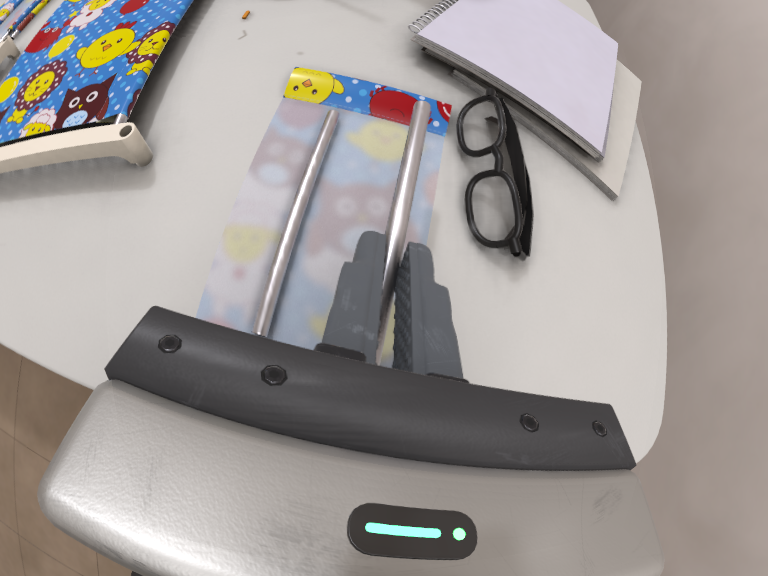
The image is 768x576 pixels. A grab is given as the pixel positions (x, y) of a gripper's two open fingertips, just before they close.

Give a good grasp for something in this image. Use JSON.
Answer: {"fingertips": [[447, 163], [535, 183]]}

